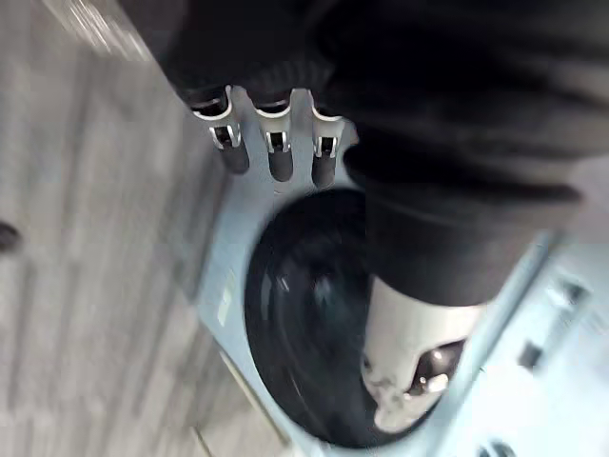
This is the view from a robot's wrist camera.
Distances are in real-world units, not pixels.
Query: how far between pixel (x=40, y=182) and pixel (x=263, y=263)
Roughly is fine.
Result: 41 cm
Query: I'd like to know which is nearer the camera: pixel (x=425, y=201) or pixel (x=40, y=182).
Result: pixel (x=425, y=201)
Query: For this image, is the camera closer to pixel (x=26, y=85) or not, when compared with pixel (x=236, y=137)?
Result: nope
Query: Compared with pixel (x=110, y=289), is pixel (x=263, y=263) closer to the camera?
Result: yep
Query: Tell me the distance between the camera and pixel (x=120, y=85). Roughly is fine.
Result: 53 cm
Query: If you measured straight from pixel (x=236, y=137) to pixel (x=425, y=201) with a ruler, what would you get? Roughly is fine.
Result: 11 cm
